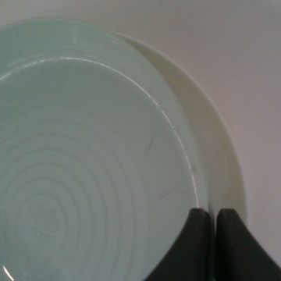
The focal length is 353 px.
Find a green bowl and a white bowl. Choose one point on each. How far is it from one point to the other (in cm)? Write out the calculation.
Green bowl: at (61, 148), depth ≈ 19.5 cm
White bowl: at (218, 156), depth ≈ 19.0 cm
Offset in the image plane ≈ 8.7 cm
Depth offset = 19.5 - 19.0 = 0.5 cm
Distance = √(offset in the image plane² + depth offset²) = √(8.7² + 0.5²) = 8.7 cm
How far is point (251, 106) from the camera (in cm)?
18.0
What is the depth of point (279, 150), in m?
0.18
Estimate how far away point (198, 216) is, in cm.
10.8
